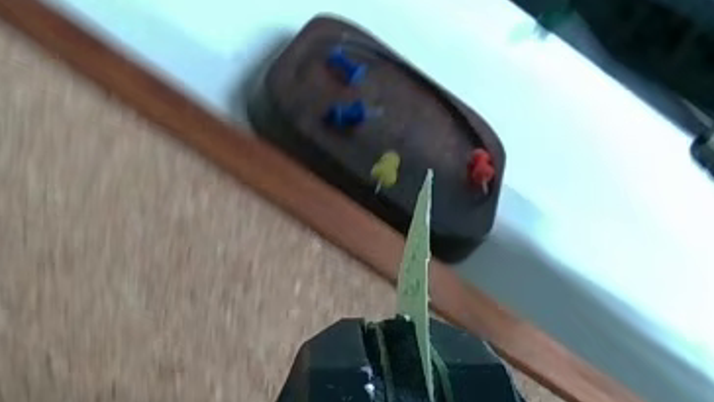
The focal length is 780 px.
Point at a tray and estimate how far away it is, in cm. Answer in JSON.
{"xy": [426, 106], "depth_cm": 29.5}
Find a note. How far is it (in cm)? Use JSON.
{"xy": [418, 250], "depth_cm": 11.3}
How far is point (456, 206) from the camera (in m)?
0.257
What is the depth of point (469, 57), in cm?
37.6
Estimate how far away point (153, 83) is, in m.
0.210
